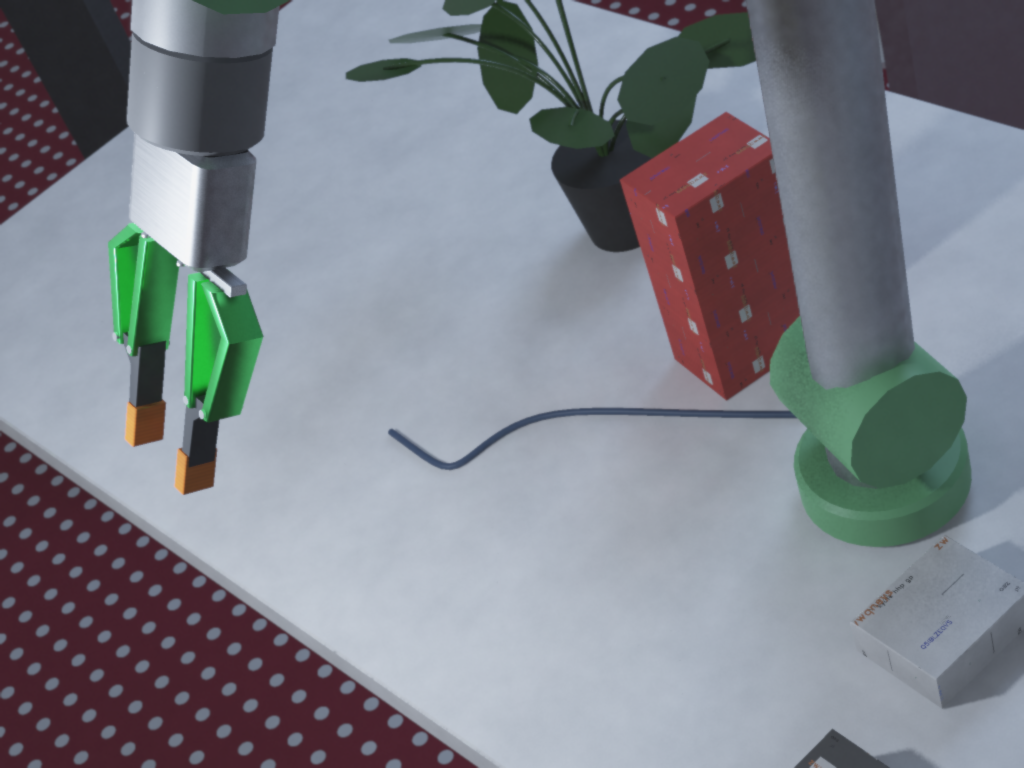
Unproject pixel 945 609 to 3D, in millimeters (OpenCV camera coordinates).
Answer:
(266, 138, 1099)

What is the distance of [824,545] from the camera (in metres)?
1.200

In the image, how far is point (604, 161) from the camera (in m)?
1.435

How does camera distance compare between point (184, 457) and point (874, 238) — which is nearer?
point (184, 457)

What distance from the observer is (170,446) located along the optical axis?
1.460 metres

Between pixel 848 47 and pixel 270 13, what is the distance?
31.8 cm

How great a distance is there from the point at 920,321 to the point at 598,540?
294mm

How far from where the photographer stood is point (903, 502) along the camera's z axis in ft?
3.810

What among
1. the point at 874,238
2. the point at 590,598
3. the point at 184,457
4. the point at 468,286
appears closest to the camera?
the point at 184,457

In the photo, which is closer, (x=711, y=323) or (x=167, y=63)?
(x=167, y=63)

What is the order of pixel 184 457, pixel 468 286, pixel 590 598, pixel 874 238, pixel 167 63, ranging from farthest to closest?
pixel 468 286, pixel 590 598, pixel 874 238, pixel 184 457, pixel 167 63

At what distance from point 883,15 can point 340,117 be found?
2.672 ft

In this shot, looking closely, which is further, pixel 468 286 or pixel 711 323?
pixel 468 286

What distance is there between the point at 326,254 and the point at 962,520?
0.646 metres

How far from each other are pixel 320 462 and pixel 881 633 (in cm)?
48.7

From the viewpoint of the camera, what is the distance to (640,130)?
135.3cm

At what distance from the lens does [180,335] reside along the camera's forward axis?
1.562 m

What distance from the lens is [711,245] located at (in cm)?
123.2

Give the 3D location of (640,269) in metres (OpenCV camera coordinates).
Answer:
(0.104, -0.093, 1.453)

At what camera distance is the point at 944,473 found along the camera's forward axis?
116.9 cm

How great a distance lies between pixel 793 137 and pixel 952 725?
1.204 feet

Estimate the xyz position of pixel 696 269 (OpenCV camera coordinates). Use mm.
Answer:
(127, -79, 1236)

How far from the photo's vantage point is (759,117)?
1551mm
